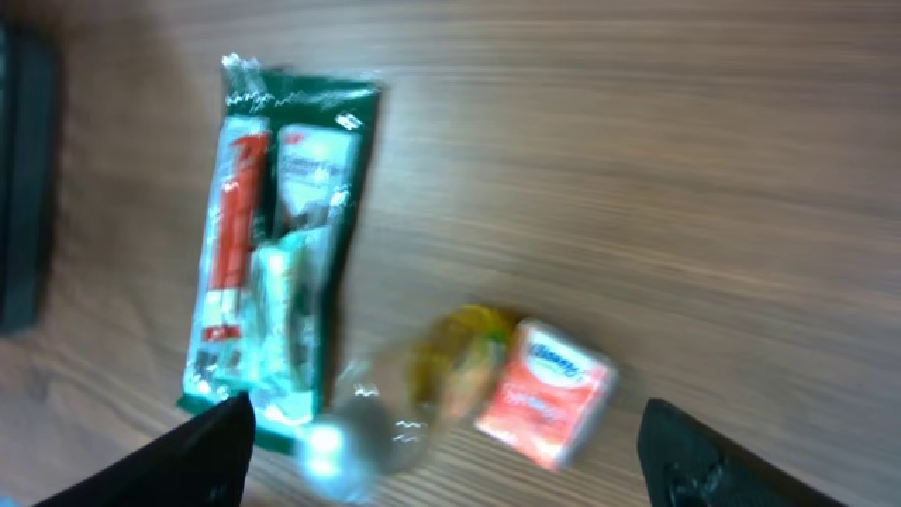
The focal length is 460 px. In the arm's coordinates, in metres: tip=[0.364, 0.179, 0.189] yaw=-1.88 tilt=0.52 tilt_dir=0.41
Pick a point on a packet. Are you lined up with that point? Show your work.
Packet: pixel (299, 124)
Where the gripper would land: (562, 296)
Offset right in the picture ≈ -0.188 m
Offset up in the picture ≈ 0.116 m
Picture right, in the arm's axes = (cos(yaw), sin(yaw)) = (cos(-1.88), sin(-1.88)) = (-0.304, -0.953)
Picture up, in the arm's axes = (-sin(yaw), cos(yaw)) = (0.953, -0.304)
Move = offset right × picture right + offset up × picture up = -0.188 × (-0.304, -0.953) + 0.116 × (0.953, -0.304) = (0.168, 0.144) m
Target = tip + move = (0.364, 0.179) + (0.168, 0.144) = (0.532, 0.323) m
Distance to move = √(0.168² + 0.144²) = 0.221 m
Lined up (within 0.02 m)? 0.221 ≥ 0.02, so no
